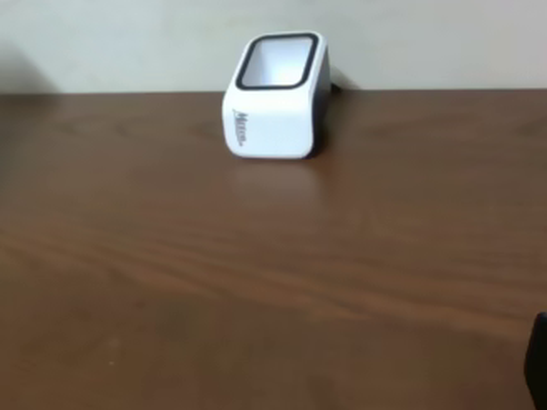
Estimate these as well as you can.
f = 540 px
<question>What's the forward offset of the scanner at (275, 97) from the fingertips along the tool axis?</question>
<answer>That'd be 397 mm.</answer>
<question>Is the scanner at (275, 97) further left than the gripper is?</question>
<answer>no</answer>
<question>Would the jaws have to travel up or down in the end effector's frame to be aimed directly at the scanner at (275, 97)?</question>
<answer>You'd move down.</answer>
